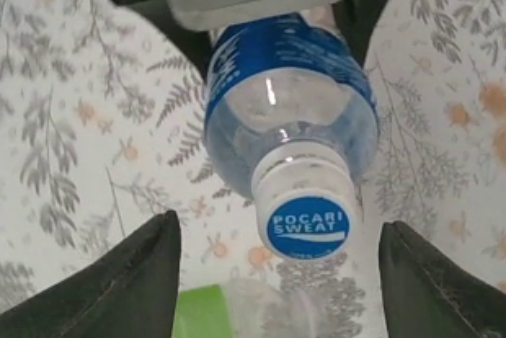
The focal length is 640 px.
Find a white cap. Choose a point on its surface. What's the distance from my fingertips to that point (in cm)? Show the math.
Where the fingertips would meet: at (279, 233), depth ≈ 14.9 cm
White cap: at (307, 209), depth ≈ 18.2 cm
Forward = object depth - fingertip depth = 18.2 - 14.9 = 3.3 cm
Right of the fingertips ≈ 0.8 cm
Down from the fingertips ≈ -0.2 cm
Distance = √(forward² + right² + down²) = √(3.3² + 0.8² + (-0.2)²) = 3.4 cm
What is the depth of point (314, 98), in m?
0.211
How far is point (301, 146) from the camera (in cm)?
19.4
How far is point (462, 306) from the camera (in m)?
0.092
